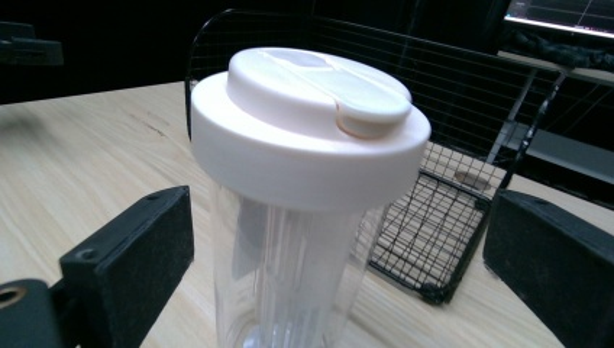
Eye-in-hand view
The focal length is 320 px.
[request] How far off is the point at (x=577, y=90) from whoever took this picture?
[reply] about 1.540 metres
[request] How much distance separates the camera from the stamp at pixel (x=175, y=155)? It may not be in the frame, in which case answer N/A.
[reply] N/A
[request] Distance of the wide white flip-top lid at pixel (x=312, y=115) from the lens? It may not be in the frame, in which case answer N/A.
[reply] about 0.088 metres
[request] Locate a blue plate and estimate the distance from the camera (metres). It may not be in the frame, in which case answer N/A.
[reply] N/A
